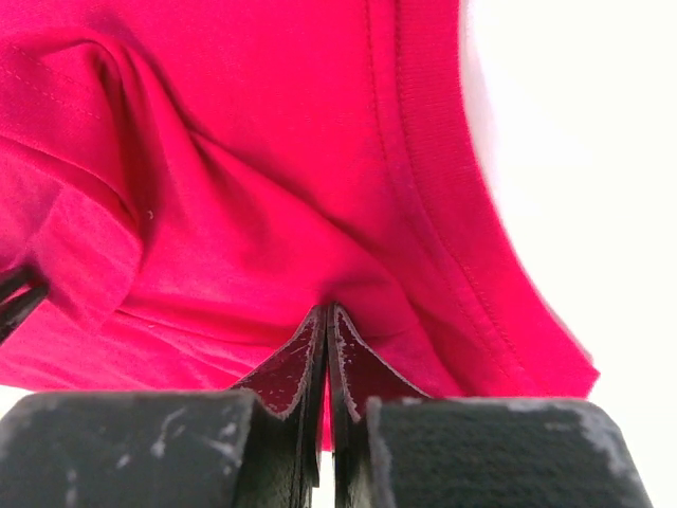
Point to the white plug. not in this picture
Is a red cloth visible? yep
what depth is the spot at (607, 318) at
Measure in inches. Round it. ~5 inches
